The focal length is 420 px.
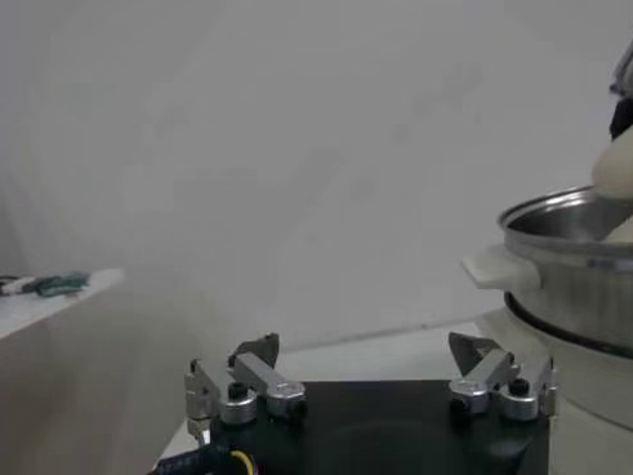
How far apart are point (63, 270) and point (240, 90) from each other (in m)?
0.438

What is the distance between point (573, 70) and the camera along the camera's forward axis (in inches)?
24.31

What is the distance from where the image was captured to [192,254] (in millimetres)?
733

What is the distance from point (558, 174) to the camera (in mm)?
646

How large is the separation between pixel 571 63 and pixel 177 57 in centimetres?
60.9

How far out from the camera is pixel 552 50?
2.021ft

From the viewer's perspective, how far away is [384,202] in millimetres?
684

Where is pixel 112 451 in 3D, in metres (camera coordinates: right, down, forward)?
(-0.385, 0.404, 0.817)

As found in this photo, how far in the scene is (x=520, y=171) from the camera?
65.2 cm

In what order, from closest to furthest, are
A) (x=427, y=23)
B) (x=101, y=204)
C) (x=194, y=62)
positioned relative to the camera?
(x=427, y=23) → (x=194, y=62) → (x=101, y=204)

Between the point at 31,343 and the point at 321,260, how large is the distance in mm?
553

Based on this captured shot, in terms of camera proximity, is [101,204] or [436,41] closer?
[436,41]

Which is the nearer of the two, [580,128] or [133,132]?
[580,128]

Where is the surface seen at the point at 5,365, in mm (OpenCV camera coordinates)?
(-568, 235, 804)

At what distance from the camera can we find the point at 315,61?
65.8 centimetres

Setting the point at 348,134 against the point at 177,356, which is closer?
the point at 348,134

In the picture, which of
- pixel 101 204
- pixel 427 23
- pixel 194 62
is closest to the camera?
pixel 427 23

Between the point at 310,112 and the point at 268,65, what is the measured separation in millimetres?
96

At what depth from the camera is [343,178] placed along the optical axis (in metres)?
0.685

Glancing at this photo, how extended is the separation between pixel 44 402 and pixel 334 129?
0.728 metres

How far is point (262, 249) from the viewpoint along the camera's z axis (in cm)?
72.0

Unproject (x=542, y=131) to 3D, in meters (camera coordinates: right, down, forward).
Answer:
(0.352, -0.166, 0.638)

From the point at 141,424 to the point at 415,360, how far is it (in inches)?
21.08
